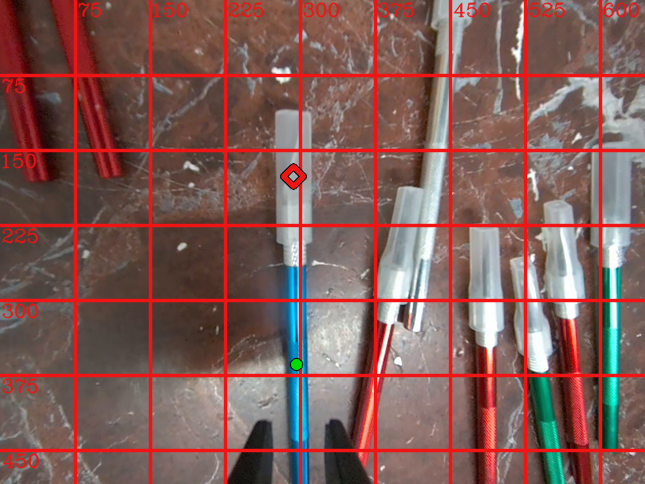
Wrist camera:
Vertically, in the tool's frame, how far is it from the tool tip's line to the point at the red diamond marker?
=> 6.0 centimeters up
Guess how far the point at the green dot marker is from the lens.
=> approx. 12.3 centimeters
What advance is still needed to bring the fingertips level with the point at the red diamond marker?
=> approx. 4.4 centimeters
